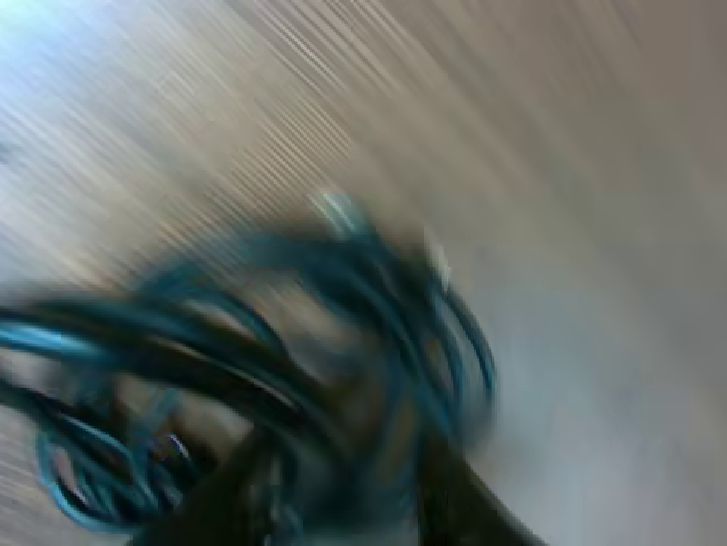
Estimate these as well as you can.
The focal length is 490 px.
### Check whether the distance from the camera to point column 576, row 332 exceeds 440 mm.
no

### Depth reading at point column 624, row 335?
Looking through the camera, point column 624, row 335 is about 249 mm away.

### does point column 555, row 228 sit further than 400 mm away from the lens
no

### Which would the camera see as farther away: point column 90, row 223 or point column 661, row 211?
Seen from the camera, of point column 90, row 223 and point column 661, row 211 the further one is point column 661, row 211.

